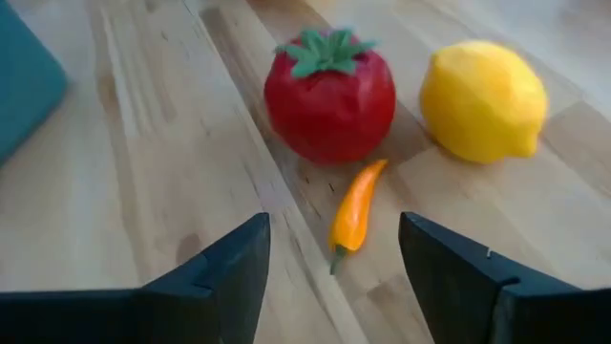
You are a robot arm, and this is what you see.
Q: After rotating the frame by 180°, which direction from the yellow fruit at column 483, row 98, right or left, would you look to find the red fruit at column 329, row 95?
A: Right
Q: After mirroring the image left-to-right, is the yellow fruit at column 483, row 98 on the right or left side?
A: Left
